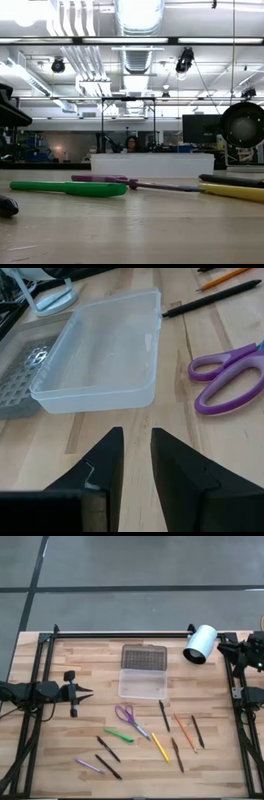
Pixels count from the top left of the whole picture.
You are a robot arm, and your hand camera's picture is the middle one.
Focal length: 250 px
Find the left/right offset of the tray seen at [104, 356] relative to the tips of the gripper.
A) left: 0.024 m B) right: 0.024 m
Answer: A
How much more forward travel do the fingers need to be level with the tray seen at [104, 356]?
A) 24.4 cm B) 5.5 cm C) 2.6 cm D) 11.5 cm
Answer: A
